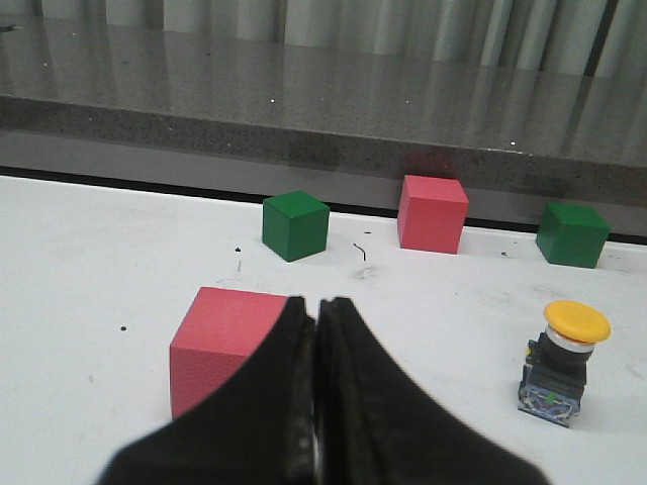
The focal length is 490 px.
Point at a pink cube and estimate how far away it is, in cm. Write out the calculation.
Location: (435, 202)
Opposite edges: (428, 249), (437, 178)
Span in pixels = sqrt((437 - 428)**2 + (249 - 178)**2) = 72 px
Real span ~ 7.8 cm
Distance from the camera = focal length * real span / span in pixels = 490 * 7.8 / 72 = 53.1 cm
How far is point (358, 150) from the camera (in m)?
0.552
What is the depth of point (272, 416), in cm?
6.8
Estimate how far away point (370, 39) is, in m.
1.125
